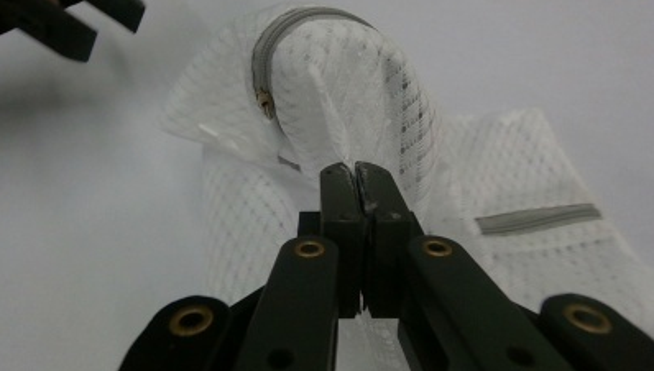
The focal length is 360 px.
Operator: I'm wondering how far pixel column 571, row 36 is from the grey zipper at column 267, row 48.
Robot: roughly 224 millimetres
Operator: Please tell me whether the grey zipper at column 267, row 48 or pixel column 280, row 191 is farther from the camera.
Robot: pixel column 280, row 191
Operator: Say how far pixel column 193, row 293 is from pixel column 252, row 9.
Robot: roughly 259 millimetres
